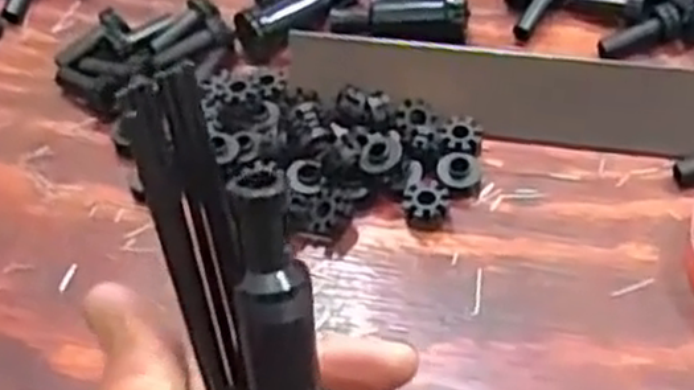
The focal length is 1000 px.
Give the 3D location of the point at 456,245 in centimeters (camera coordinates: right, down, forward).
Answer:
(4.6, 2.1, 41.1)

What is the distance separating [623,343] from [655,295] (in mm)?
26

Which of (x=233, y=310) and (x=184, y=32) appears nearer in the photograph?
(x=233, y=310)

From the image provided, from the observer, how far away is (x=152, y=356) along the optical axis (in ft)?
0.742

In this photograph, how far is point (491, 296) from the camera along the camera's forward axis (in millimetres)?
395

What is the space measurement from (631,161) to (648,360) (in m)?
0.099

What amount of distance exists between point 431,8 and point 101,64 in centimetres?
15.8

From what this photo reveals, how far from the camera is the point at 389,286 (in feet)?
1.315

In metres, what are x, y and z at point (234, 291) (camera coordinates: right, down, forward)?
(-0.024, 0.021, 0.216)

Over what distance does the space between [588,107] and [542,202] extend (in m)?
0.081

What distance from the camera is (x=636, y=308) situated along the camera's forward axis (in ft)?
1.247

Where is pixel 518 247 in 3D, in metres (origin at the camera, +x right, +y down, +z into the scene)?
(0.071, 0.022, 0.408)

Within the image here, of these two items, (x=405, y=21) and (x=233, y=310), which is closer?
(x=233, y=310)

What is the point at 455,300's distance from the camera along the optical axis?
1.294 ft

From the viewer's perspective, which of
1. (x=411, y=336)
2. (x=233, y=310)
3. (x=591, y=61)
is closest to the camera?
(x=233, y=310)

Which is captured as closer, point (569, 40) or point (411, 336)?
point (411, 336)

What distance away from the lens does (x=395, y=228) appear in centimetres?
42.0

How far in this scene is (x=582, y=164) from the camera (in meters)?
0.430

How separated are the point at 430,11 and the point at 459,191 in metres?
0.104

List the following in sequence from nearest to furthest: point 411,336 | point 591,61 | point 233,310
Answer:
point 233,310, point 411,336, point 591,61

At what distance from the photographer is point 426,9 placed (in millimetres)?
480

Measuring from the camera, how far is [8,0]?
53.1cm
